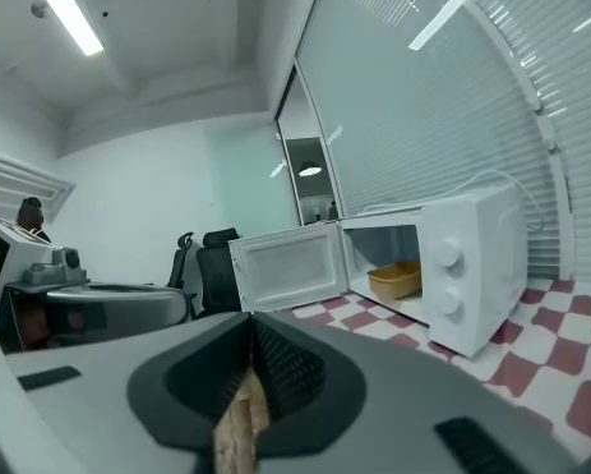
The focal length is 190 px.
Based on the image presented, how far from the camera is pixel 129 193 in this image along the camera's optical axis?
5.189 feet

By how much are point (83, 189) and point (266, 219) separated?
7.456ft

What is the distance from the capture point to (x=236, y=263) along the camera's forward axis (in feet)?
1.847

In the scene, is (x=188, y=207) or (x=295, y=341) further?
(x=188, y=207)

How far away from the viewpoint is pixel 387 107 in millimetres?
719

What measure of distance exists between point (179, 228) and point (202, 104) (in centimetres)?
155.4

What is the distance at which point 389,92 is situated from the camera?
67.4cm

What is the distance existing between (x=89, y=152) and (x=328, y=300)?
2981 mm

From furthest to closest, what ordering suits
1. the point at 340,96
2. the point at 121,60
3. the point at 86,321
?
the point at 121,60, the point at 340,96, the point at 86,321

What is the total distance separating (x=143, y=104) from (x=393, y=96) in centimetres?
272.6

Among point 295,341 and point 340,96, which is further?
point 340,96

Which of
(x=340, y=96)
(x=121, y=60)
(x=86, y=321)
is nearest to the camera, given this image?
(x=86, y=321)

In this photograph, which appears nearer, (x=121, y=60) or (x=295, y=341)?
(x=295, y=341)

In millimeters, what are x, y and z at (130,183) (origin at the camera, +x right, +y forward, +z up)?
(-1789, 1586, 574)

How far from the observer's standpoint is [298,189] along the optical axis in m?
2.094

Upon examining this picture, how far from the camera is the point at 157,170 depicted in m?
1.679

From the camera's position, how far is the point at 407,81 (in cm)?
57.8

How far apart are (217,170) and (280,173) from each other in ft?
2.255

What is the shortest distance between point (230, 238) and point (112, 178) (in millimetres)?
1617

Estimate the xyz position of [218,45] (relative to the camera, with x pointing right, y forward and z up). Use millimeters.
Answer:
(-822, 1600, 2375)

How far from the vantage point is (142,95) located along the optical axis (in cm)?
161.1

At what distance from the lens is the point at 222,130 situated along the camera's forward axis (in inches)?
74.68

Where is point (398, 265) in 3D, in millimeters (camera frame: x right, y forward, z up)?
(298, 547, -83)
